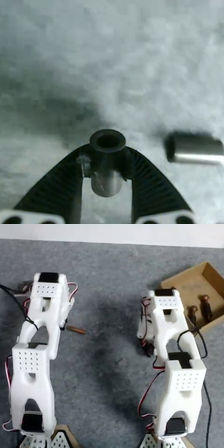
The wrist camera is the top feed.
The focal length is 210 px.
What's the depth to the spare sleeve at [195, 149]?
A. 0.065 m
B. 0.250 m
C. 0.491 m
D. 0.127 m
D

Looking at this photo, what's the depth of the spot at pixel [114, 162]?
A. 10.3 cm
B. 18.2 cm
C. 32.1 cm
A

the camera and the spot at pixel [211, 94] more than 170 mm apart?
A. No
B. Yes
A

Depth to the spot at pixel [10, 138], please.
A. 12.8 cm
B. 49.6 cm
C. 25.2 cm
A

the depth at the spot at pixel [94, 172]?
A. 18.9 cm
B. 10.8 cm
B

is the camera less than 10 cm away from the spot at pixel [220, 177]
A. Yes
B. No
B

